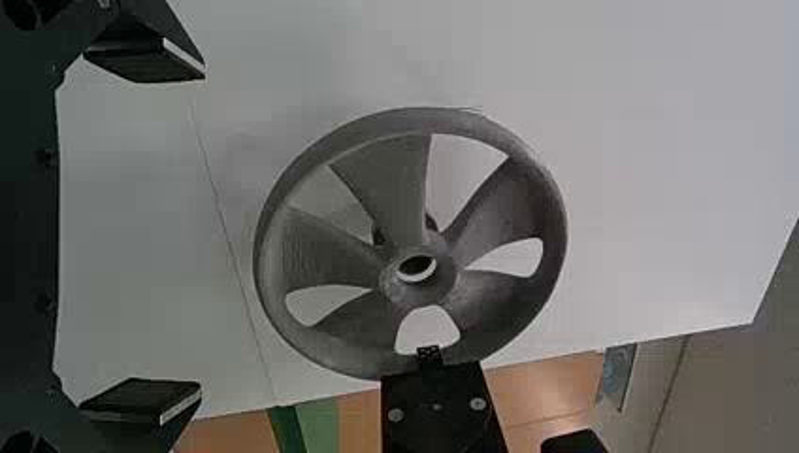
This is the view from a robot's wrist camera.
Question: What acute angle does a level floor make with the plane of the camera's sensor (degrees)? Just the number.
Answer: 28

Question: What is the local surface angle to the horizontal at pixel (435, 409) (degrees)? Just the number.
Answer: 87

